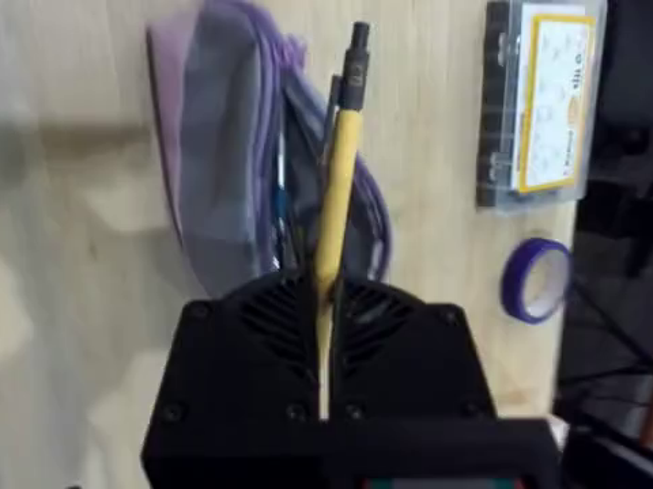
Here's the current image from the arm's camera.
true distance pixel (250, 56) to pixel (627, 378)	3.347 m.
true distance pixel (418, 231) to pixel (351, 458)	0.379 m.
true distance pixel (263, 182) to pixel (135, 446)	0.224 m.
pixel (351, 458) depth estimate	0.095 m.
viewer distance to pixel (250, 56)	0.253 m.
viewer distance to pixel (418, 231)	0.461 m.
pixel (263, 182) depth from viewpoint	0.270 m.
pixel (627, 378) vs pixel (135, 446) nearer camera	Pixel (135, 446).
